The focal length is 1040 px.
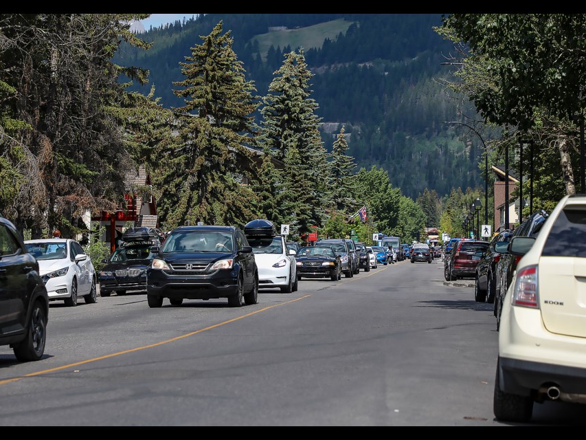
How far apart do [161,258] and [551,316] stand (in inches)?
631

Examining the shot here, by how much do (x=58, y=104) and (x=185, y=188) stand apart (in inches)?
899

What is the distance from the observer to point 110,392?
9626mm

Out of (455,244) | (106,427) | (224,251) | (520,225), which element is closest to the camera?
(106,427)

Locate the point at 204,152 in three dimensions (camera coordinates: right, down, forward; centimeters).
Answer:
(-546, -417, 6395)

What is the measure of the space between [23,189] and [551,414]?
102 ft

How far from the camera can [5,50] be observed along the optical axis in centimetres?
3825

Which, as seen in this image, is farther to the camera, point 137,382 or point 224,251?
point 224,251

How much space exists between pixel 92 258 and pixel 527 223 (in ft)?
100

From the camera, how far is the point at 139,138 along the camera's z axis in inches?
2514

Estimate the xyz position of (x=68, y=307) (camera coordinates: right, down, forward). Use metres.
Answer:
(-5.60, 2.18, 25.84)

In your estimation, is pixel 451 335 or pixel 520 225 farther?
pixel 520 225

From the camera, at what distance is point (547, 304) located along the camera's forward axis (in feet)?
25.4

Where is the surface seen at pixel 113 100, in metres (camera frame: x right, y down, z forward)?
(-8.43, -5.64, 48.77)

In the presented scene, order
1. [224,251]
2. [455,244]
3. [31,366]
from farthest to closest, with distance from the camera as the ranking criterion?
[455,244] → [224,251] → [31,366]

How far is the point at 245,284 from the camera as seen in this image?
2391 cm

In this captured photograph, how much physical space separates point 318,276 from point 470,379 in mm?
33136

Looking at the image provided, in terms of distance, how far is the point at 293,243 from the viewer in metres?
53.2

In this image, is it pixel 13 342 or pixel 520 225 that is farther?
pixel 520 225

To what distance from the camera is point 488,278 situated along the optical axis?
1038 inches

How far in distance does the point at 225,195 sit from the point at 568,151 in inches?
898

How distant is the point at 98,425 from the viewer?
783 centimetres

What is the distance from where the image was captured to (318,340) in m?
15.0
